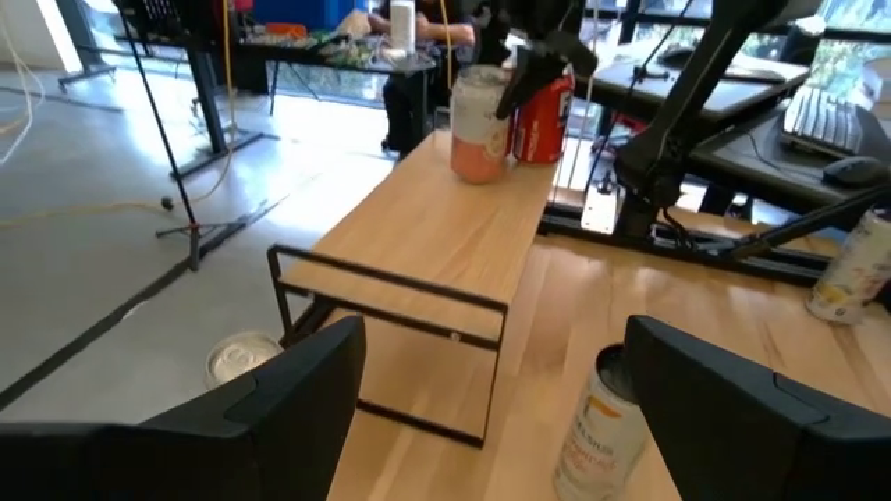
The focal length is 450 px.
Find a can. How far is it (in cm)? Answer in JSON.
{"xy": [604, 443], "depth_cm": 32.0}
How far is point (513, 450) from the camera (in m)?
0.428
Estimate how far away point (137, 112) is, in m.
3.414
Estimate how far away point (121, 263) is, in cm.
195.2
